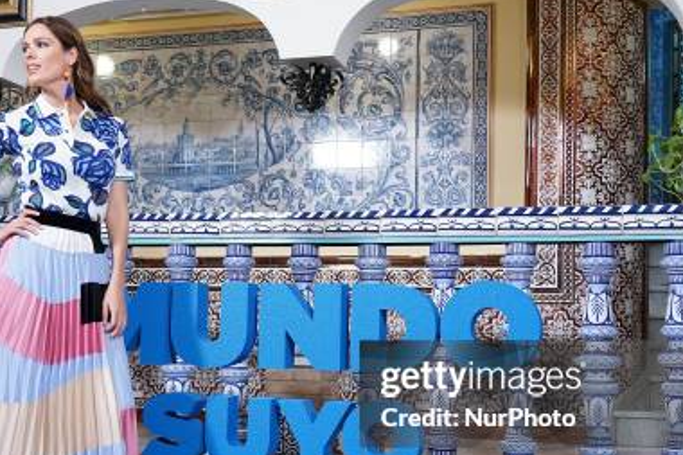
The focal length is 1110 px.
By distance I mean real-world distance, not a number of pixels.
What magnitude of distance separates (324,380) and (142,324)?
826 mm

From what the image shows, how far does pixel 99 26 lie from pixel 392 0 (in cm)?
439

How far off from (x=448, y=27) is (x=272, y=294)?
14.4 ft

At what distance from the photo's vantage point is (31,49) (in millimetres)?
3641

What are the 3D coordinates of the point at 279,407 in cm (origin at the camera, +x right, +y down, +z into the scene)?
(-25, 73, 449)

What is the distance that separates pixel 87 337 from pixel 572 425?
1814 mm

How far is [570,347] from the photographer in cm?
397

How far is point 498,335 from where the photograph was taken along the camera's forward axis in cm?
723

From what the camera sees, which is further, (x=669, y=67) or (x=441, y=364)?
(x=669, y=67)

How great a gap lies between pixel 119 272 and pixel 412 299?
48.0 inches

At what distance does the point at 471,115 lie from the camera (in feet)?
27.3

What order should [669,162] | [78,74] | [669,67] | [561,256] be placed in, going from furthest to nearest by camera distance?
[669,67] > [561,256] > [669,162] > [78,74]

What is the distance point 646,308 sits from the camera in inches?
340

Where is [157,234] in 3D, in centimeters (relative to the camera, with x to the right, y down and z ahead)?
(-83, 3, 496)

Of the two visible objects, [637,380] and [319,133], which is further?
[319,133]

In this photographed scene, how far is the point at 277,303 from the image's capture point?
4570 mm

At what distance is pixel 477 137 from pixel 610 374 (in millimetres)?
4237

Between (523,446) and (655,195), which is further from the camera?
(655,195)

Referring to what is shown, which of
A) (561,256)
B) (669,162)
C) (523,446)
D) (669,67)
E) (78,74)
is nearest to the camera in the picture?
(78,74)

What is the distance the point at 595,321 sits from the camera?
4.43 metres

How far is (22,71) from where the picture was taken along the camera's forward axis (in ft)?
19.9

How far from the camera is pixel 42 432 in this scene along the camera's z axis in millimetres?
3525

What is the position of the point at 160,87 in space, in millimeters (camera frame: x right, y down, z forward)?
(-1468, -1140, 9016)
